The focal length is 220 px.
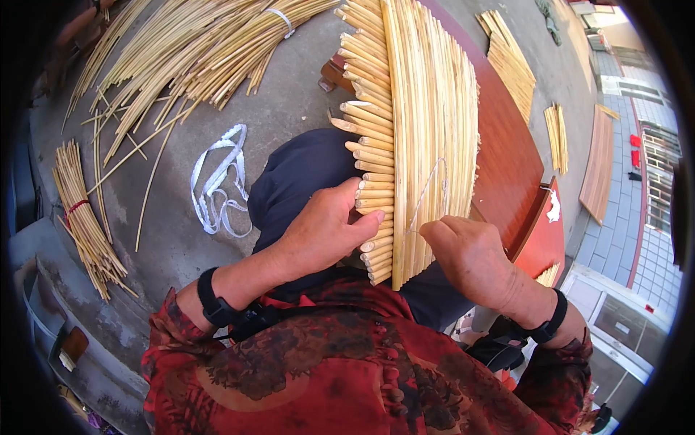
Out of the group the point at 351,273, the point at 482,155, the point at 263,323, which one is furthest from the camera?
the point at 482,155

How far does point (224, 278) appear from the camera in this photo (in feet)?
0.64

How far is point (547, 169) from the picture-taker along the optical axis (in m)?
1.02

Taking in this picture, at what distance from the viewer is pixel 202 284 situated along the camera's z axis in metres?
0.19

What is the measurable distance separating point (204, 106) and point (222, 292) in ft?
1.92

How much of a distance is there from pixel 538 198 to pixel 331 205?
38.52 inches

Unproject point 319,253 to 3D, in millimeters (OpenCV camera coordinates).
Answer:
(-25, 33, 193)

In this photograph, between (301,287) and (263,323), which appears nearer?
(263,323)

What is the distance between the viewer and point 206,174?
1.791 ft

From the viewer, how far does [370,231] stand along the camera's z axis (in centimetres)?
21.0

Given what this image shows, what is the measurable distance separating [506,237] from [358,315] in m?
0.75

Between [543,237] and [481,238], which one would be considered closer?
[481,238]

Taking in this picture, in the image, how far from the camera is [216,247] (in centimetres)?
61.0

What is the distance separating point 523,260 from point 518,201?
242mm

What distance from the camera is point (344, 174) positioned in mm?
234

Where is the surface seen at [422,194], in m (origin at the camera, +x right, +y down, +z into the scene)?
(0.101, -0.029, 0.291)

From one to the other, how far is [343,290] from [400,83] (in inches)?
11.41

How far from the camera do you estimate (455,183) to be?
0.40m

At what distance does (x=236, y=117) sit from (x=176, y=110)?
20.7 cm

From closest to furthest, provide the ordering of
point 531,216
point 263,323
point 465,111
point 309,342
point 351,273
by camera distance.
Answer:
point 309,342
point 263,323
point 351,273
point 465,111
point 531,216

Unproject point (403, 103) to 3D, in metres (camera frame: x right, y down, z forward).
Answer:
(0.067, -0.136, 0.241)

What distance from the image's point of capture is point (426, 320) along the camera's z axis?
0.37 meters
